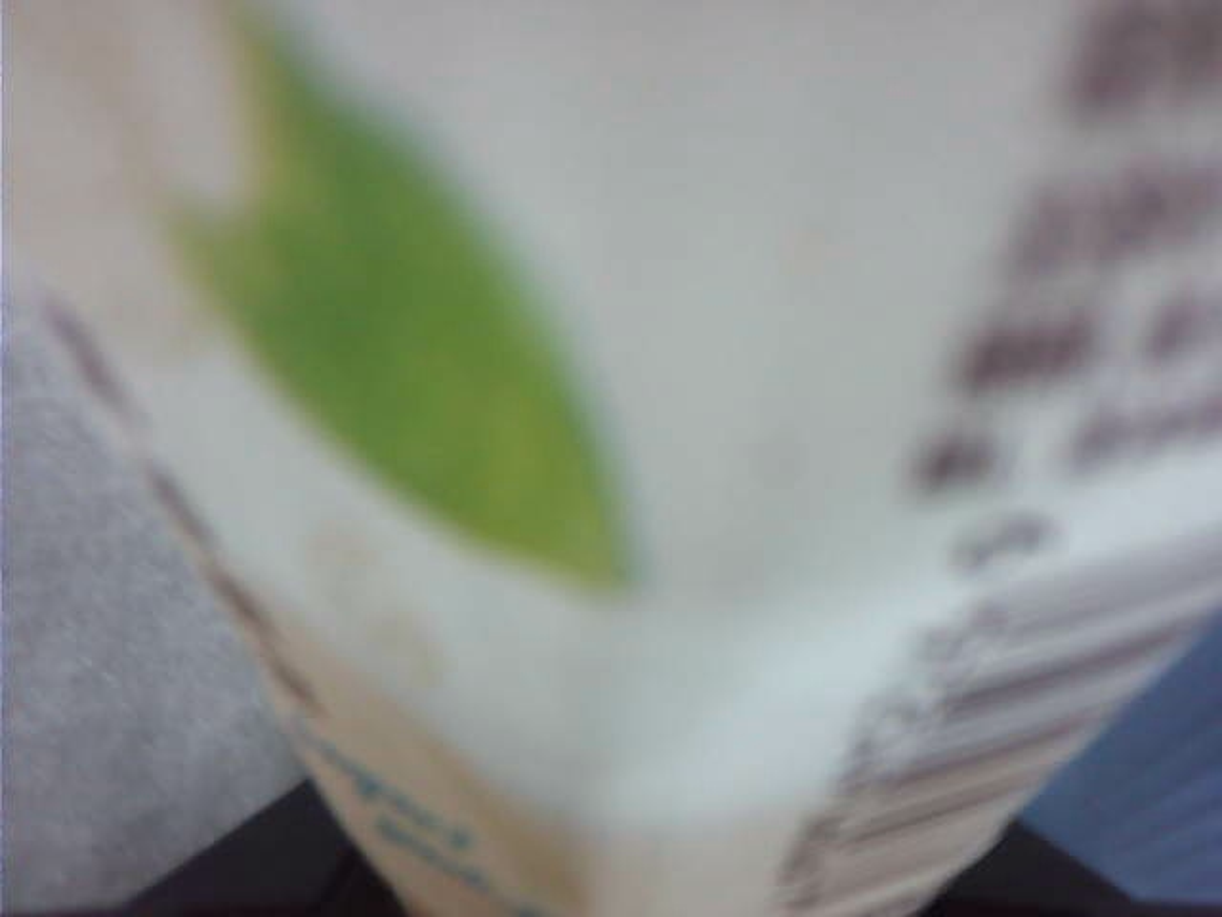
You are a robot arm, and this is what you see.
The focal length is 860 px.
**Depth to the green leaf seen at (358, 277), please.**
Looks like 4 cm.

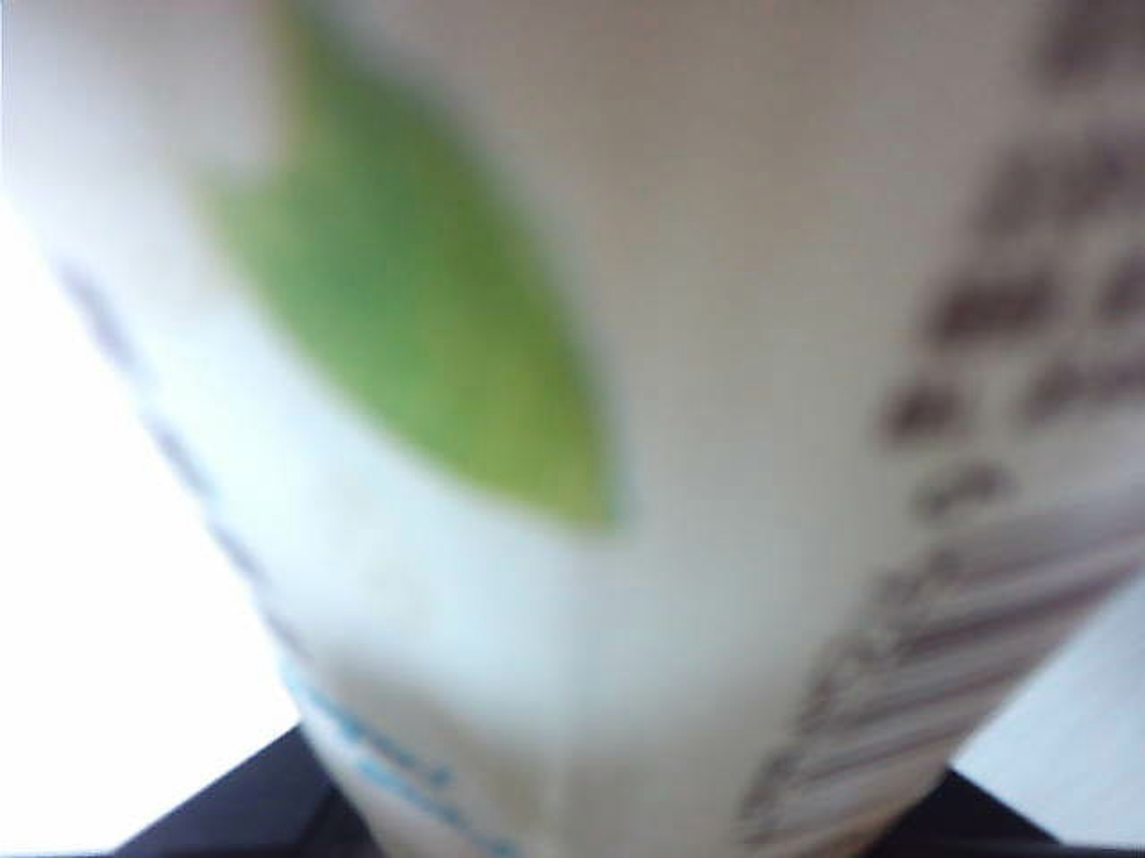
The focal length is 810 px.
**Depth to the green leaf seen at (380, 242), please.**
Looks like 4 cm.

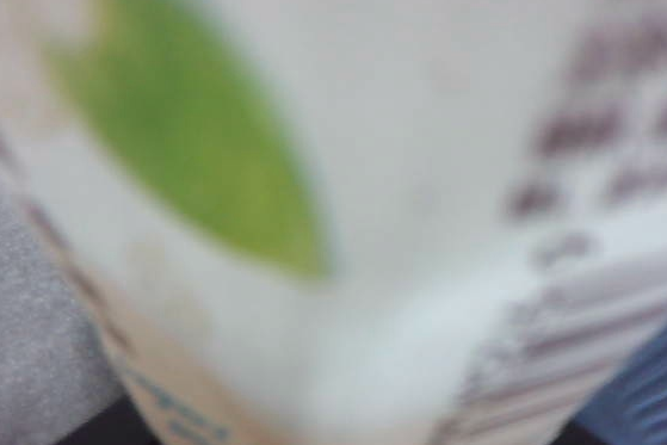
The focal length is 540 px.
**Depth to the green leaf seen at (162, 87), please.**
Looks like 5 cm.

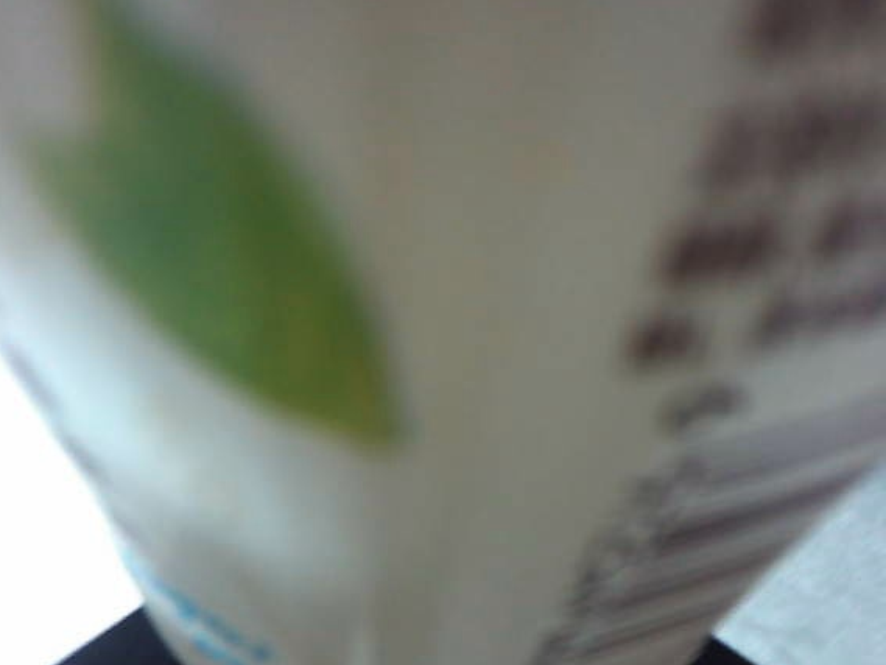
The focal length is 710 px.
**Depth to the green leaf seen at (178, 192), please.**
Looks like 4 cm.

